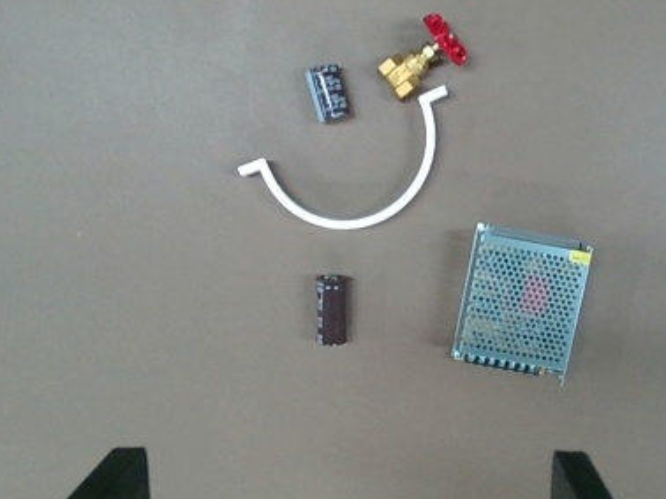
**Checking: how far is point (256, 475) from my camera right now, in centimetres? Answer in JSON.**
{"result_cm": 68.1}

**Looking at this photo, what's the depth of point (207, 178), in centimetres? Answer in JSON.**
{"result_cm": 64.3}

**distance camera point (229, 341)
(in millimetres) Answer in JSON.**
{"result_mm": 664}

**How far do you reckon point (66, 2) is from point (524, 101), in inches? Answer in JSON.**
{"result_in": 16.7}

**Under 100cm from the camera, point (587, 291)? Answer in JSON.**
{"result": true}

